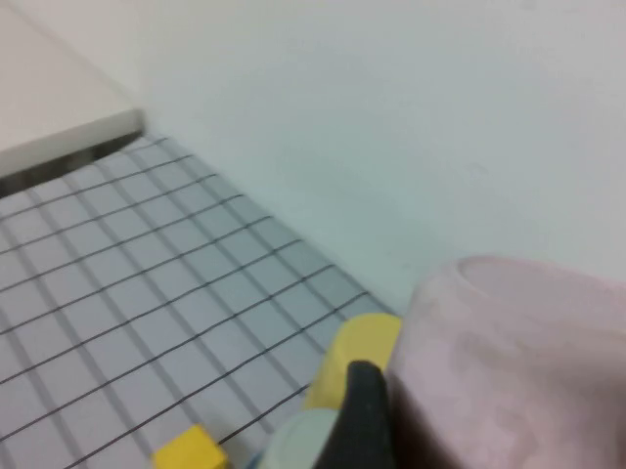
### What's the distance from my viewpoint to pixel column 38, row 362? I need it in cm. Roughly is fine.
49

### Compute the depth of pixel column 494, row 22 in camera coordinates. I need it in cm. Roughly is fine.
36

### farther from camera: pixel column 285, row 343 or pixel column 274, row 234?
pixel column 274, row 234

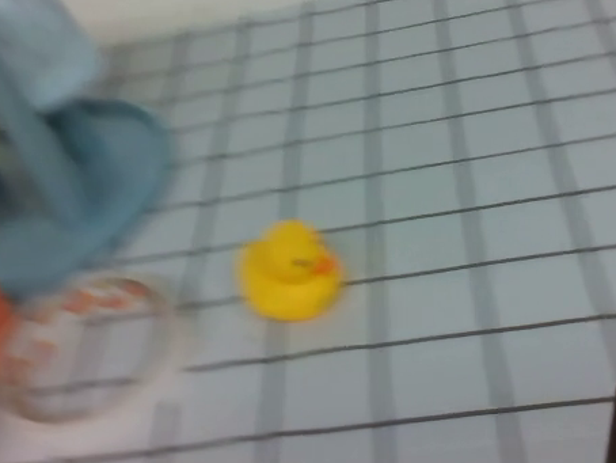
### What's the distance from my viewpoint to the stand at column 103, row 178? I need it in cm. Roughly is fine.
52

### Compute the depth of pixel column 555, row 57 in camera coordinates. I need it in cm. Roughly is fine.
50

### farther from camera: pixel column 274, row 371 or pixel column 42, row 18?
pixel column 42, row 18

